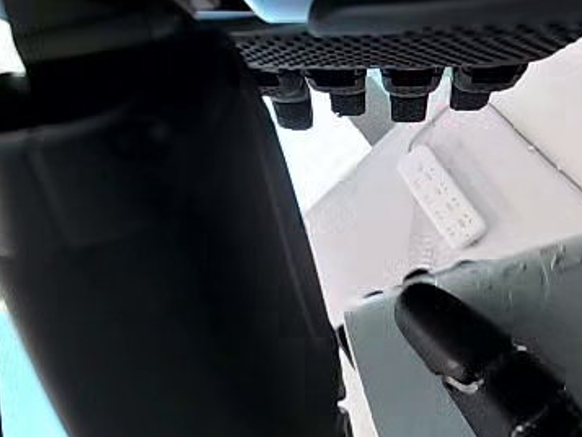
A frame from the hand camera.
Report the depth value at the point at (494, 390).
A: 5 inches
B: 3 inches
A
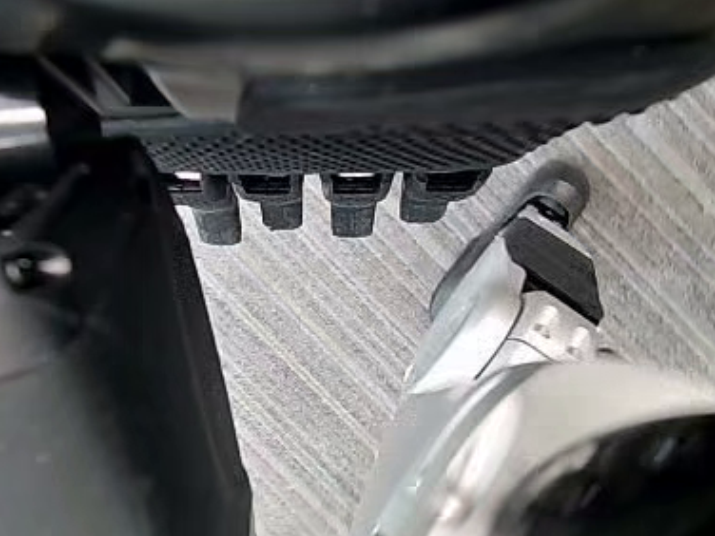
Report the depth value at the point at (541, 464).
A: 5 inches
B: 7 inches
B
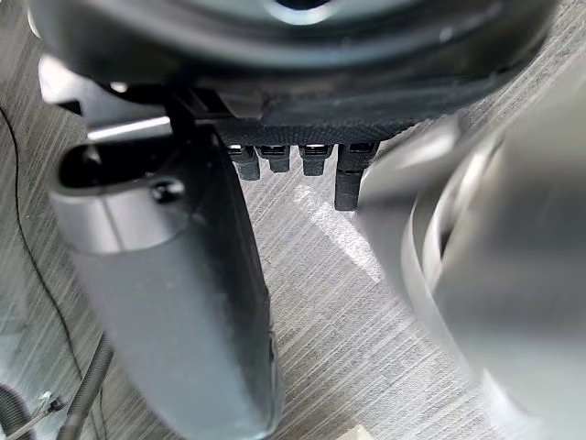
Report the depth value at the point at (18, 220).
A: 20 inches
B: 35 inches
B
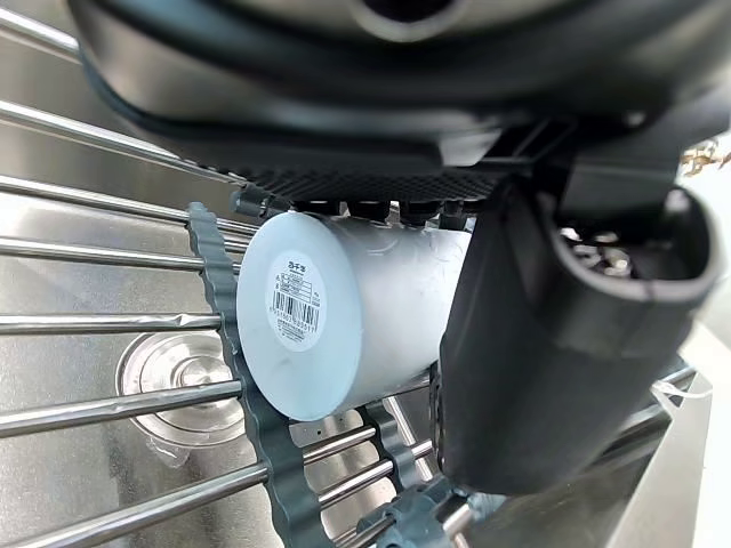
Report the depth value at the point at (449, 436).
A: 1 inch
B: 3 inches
B
